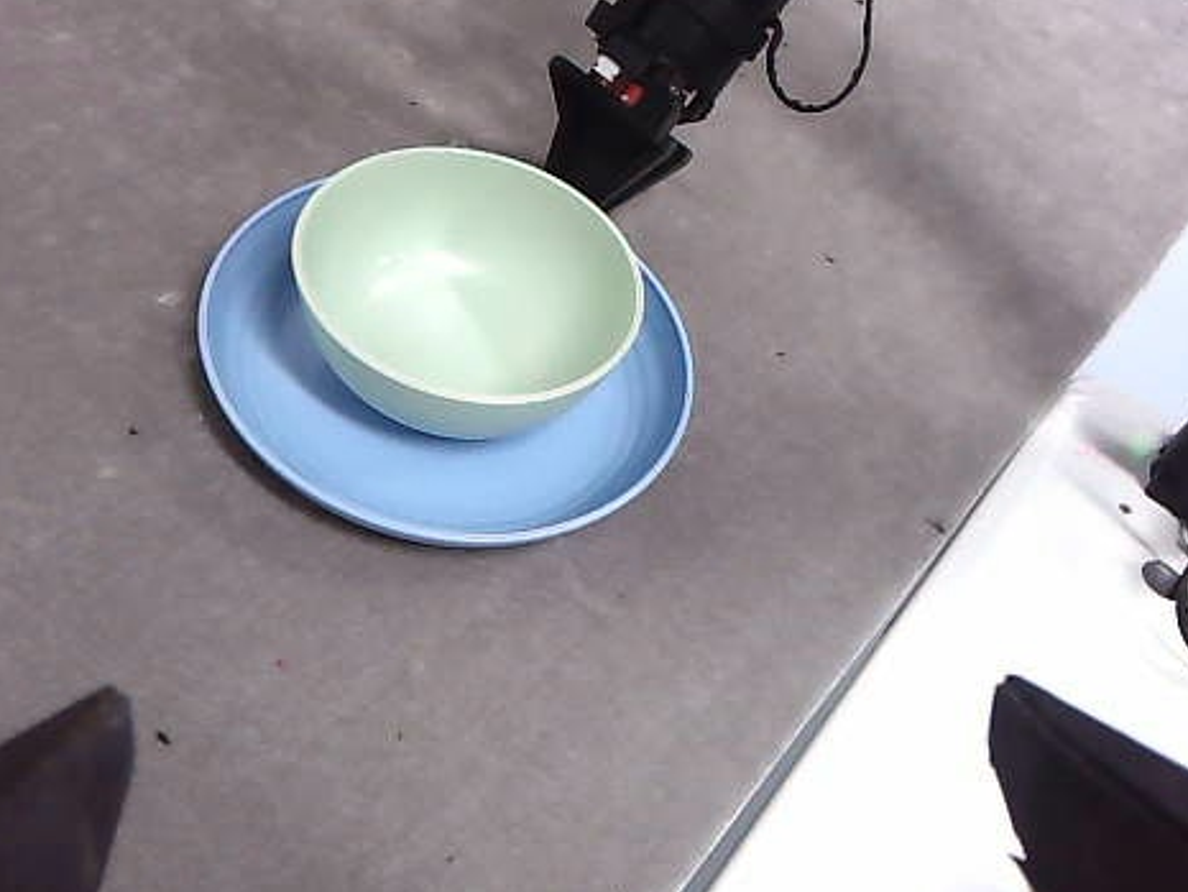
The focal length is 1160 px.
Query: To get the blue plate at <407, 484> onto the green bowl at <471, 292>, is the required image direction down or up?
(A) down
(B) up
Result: B
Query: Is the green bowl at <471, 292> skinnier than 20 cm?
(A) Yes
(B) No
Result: A
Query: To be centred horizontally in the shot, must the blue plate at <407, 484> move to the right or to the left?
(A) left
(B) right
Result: B
